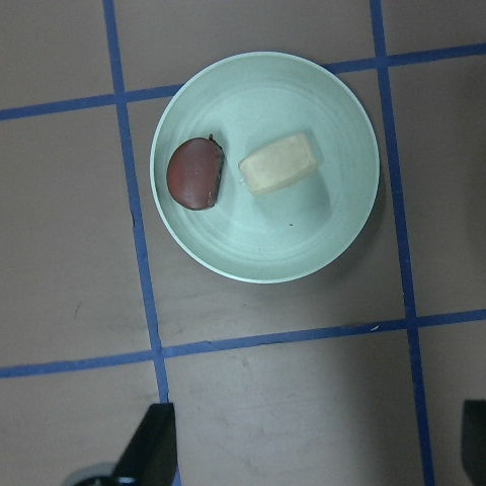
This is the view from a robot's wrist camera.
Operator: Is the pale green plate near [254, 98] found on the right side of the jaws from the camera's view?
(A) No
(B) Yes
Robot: (A)
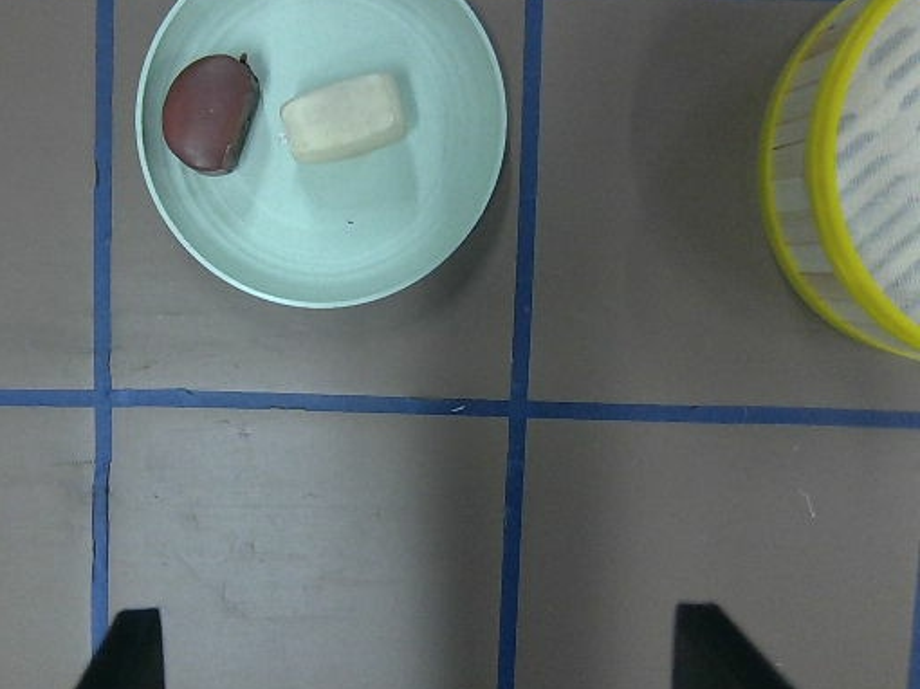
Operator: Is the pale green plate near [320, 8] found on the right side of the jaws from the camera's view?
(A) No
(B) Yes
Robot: (A)
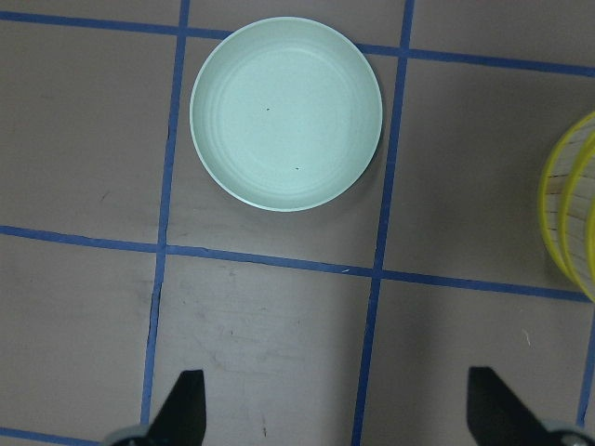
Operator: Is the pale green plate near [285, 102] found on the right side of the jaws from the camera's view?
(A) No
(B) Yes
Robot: (A)
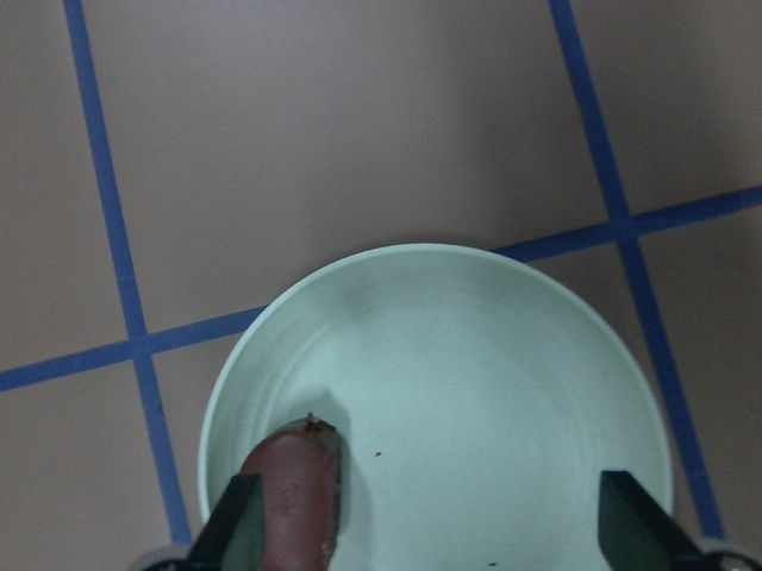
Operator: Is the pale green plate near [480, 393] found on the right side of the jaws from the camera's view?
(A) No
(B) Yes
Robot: (B)
